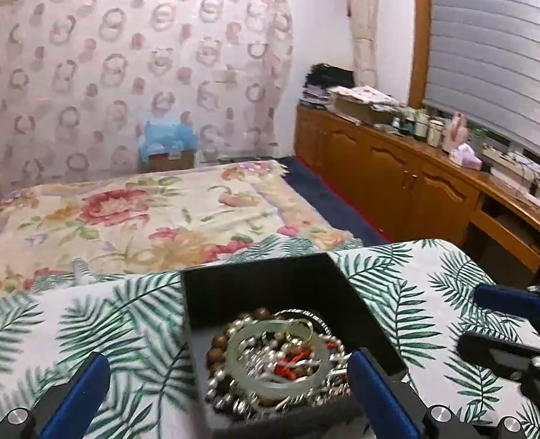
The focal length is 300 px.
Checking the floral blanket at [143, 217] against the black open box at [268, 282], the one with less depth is the black open box.
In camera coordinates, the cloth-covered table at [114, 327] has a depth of 21.7 cm.
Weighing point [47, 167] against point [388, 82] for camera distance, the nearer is point [47, 167].
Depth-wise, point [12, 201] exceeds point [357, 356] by 79.8 cm.
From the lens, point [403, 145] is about 141.3 cm away.
